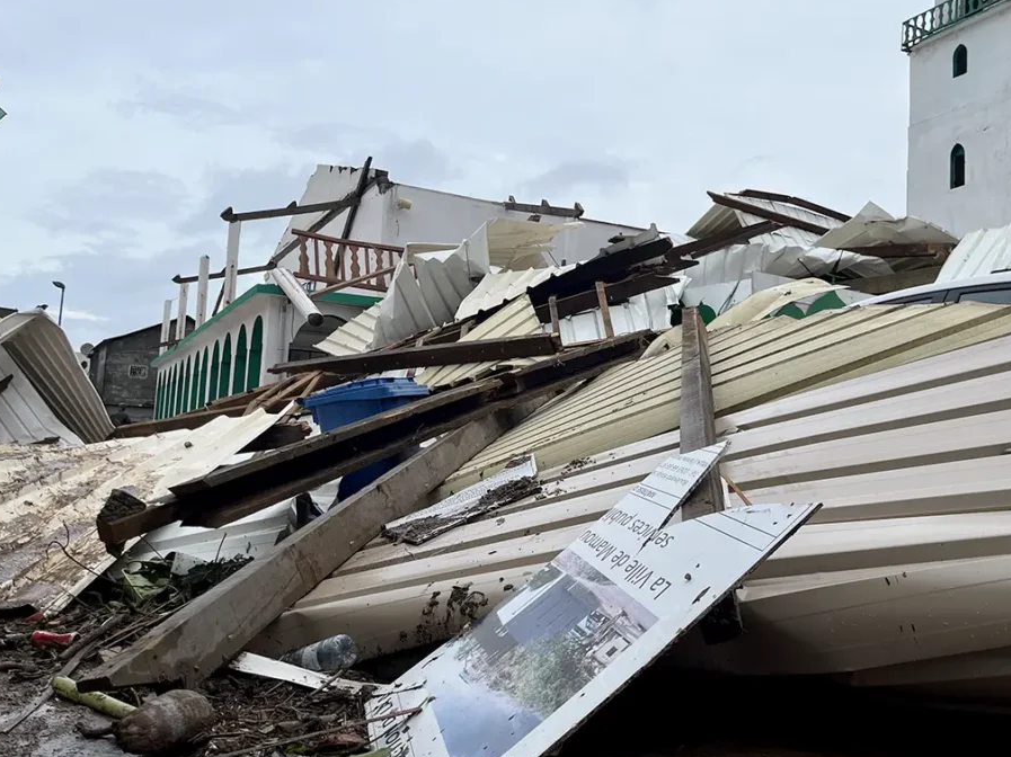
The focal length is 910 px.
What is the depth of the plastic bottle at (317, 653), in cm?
318.0
